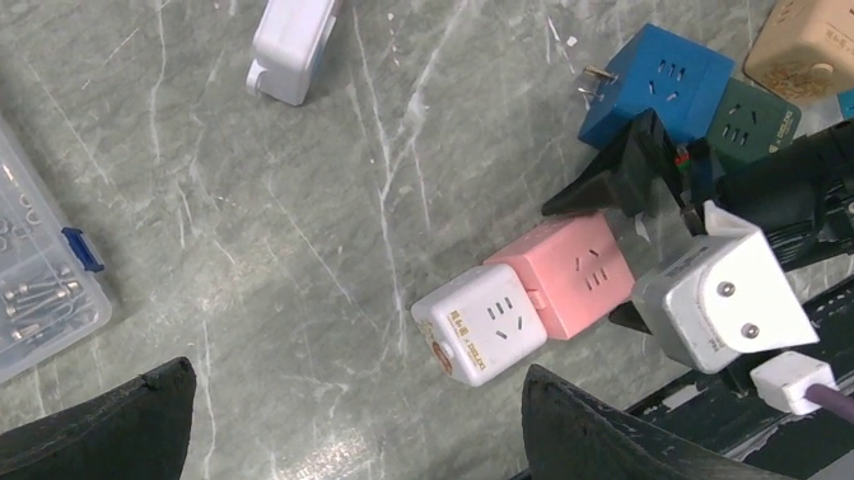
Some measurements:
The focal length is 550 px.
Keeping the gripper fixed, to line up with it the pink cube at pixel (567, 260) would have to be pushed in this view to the left.
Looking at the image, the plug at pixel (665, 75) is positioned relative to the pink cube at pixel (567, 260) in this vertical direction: up.
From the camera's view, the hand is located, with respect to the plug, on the left.
